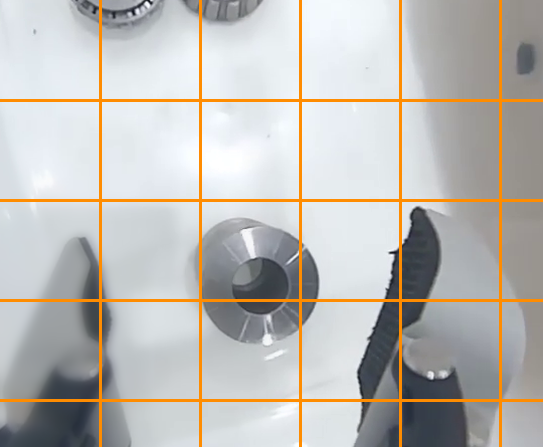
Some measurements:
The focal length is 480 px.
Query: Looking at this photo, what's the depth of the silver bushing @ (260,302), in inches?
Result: approx. 6 in
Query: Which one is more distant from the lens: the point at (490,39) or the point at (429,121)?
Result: the point at (429,121)
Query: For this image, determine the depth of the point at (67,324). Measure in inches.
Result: approx. 4 in
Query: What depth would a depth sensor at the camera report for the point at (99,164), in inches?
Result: approx. 7 in
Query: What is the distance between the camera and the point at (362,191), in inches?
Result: approx. 8 in
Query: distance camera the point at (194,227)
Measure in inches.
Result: approx. 8 in
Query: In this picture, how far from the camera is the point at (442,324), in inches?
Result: approx. 4 in
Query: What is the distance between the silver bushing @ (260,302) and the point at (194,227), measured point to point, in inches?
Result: approx. 2 in
